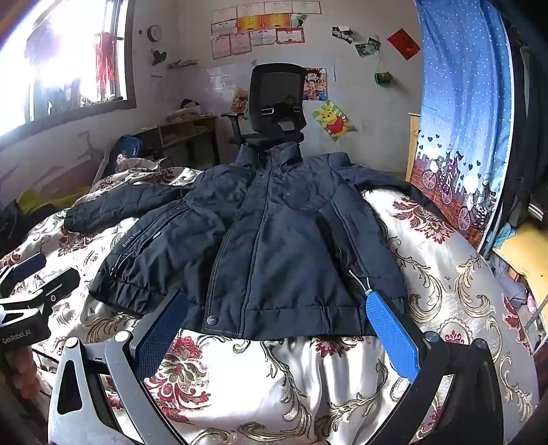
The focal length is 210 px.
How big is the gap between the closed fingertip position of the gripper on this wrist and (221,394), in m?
0.111

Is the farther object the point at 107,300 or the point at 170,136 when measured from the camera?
the point at 170,136

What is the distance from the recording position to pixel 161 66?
134.8cm

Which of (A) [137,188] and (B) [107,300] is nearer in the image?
(B) [107,300]

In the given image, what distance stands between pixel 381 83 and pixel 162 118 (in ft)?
7.389

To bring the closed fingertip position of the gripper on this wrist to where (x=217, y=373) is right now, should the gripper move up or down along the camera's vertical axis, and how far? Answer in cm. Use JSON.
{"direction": "down", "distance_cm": 9.0}

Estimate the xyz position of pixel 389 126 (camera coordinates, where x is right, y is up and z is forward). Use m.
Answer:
(1.271, 1.174, 1.901)

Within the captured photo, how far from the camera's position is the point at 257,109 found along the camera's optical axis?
1138 millimetres

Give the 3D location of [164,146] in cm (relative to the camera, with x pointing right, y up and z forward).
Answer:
(-66.5, 50.4, 105.8)

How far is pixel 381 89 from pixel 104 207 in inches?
99.31

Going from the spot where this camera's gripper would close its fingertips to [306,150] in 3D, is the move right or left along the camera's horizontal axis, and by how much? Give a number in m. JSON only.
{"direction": "right", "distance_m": 0.329}

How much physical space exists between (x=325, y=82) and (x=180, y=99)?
61.65 inches

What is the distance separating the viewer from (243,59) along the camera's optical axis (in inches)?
63.76

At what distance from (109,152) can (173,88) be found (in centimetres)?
126.9

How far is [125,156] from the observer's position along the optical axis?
31.05 inches

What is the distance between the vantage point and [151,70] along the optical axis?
1.221 m

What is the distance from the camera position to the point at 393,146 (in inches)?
79.42

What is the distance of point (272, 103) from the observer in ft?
3.826

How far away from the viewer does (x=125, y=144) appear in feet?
2.992

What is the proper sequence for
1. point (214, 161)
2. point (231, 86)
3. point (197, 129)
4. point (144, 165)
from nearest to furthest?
point (144, 165)
point (197, 129)
point (231, 86)
point (214, 161)

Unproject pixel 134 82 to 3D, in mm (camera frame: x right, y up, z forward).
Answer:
(-1114, 1163, 1052)

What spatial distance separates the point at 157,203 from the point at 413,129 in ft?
5.805

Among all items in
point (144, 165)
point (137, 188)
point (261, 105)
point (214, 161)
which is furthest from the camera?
point (214, 161)

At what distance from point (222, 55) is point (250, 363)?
2.477m

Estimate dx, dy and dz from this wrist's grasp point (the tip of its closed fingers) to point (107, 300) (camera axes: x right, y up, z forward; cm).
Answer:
(-18.1, -3.8, 3.2)

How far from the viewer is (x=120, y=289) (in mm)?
175
